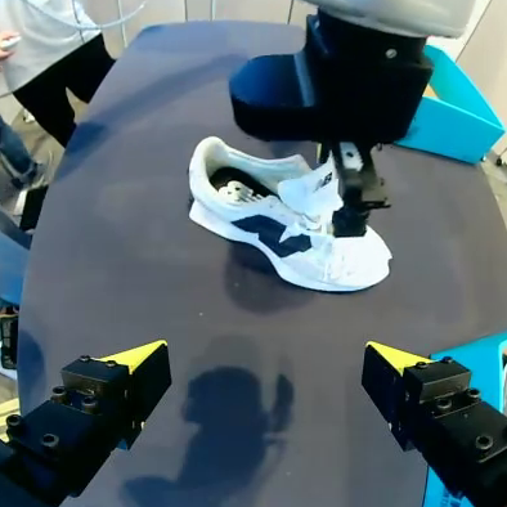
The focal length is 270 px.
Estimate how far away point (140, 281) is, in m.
0.34
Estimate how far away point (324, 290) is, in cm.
35.4
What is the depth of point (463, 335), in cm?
35.5
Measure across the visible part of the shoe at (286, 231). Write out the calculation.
Real size ~ 15.1 cm
Opposite edges: (278, 274), (301, 157)
Size in the image = sqrt((301 - 278)**2 + (274 - 157)**2) = 119 px
